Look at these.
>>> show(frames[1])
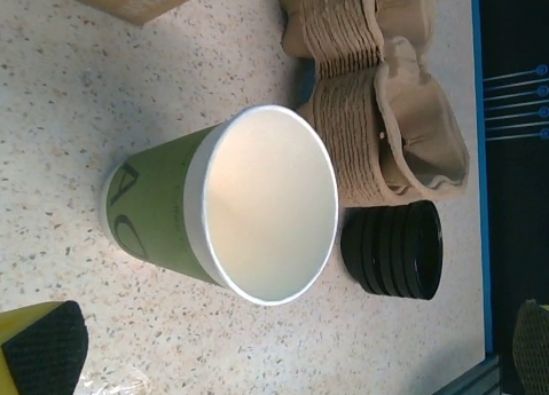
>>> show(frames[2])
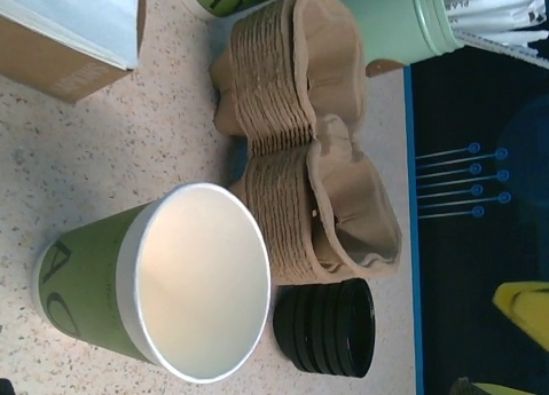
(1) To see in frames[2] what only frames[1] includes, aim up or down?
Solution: down
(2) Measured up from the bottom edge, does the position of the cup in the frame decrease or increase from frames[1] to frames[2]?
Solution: decrease
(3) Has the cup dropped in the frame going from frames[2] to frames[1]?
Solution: no
